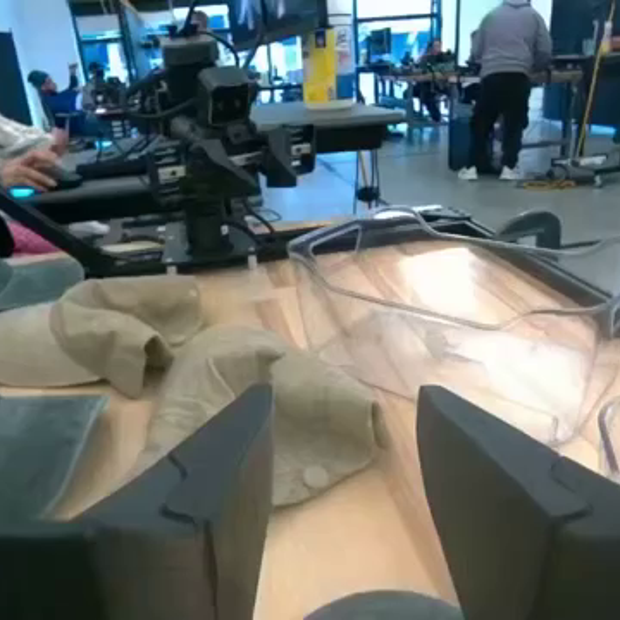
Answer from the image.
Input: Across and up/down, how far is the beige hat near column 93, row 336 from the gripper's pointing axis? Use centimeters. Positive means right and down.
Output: (-18.2, 12.6)
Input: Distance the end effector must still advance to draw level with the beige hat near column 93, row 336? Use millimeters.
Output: 333
